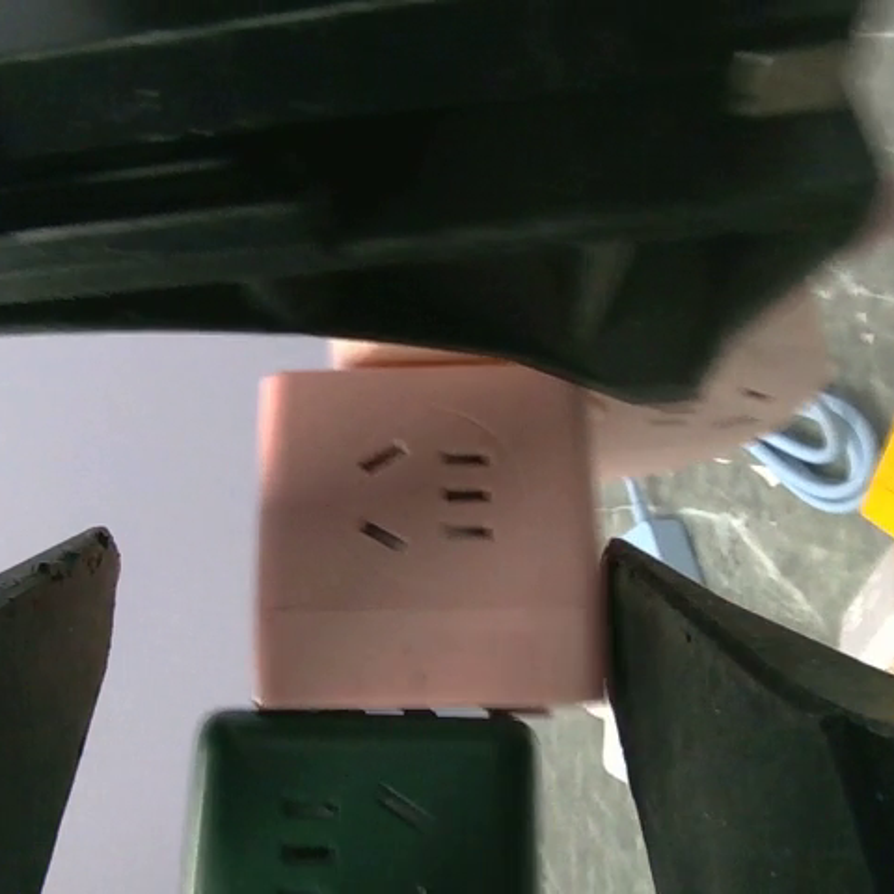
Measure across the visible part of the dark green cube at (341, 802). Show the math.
Physical size: about 5.3 cm
Endpoints: (192, 802), (533, 802)
Size in the image = 533 - 192 = 341 px
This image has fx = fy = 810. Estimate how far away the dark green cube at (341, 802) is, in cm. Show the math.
Depth = focal length * physical size / size in the image = 810 * 5.3 / 341 = 12.6 cm
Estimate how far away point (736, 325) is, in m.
0.116
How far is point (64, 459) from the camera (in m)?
0.588
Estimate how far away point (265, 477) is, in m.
0.135
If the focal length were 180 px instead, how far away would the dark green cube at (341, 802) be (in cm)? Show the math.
Depth = focal length * physical size / size in the image = 180 * 5.3 / 341 = 2.8 cm
